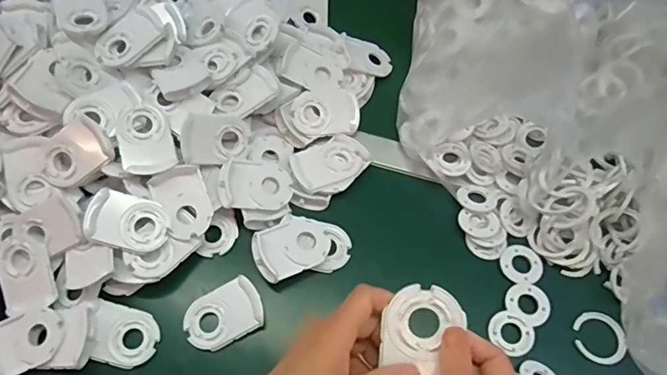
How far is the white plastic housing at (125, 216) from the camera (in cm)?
50.7
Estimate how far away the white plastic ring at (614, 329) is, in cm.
49.3
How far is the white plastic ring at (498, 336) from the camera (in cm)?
49.7
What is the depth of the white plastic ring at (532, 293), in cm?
50.5
